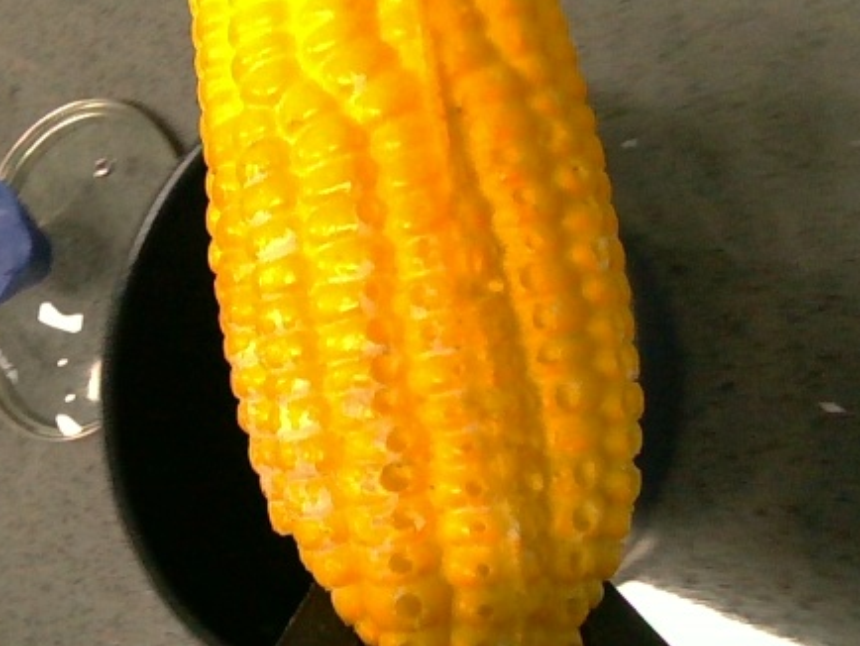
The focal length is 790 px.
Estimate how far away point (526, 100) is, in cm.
7.9
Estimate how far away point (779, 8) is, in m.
0.237
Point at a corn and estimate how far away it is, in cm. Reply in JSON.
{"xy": [417, 258], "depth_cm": 7.4}
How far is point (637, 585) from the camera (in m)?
0.245
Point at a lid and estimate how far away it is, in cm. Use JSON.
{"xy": [86, 173], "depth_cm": 40.1}
